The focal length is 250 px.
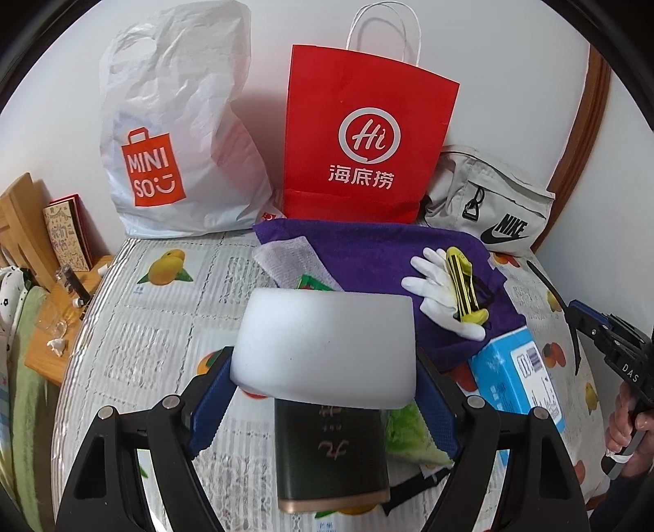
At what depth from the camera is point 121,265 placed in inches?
11.41

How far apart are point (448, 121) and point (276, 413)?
0.40m

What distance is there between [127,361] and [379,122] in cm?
42.7

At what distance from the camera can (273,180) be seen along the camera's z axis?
383mm

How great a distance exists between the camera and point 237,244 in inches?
13.58

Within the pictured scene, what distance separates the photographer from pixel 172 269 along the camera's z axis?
29.9 centimetres

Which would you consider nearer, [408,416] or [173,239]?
[408,416]

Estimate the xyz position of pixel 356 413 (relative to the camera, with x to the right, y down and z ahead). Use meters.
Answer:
(0.024, 0.094, 0.166)

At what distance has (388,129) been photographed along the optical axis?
11.27 inches

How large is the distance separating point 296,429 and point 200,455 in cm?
11.0

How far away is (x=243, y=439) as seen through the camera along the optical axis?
190mm

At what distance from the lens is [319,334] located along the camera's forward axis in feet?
0.34

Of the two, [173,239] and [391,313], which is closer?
[391,313]

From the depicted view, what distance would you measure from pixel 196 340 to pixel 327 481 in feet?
0.64

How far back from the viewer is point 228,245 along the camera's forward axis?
1.124 ft

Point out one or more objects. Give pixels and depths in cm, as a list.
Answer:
- white foam block (327, 343): 10.2 cm

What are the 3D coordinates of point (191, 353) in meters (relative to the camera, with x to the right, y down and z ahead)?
(-0.140, 0.074, 0.234)

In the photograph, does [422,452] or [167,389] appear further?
[167,389]
